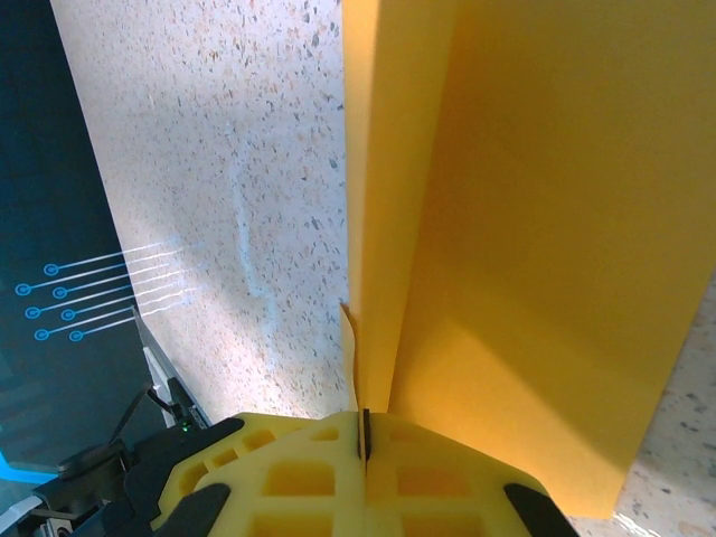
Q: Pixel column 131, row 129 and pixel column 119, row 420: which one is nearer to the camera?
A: Pixel column 131, row 129.
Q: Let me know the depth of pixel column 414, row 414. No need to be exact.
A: 14cm.
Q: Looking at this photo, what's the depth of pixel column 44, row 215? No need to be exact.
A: 59cm.
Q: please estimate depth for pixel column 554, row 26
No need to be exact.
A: 7cm.
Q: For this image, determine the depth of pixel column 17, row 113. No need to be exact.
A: 54cm.
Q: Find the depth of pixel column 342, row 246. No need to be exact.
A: 15cm.
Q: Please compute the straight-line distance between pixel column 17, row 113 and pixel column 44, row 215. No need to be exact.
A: 13cm.
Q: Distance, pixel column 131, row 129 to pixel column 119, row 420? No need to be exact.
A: 58cm.
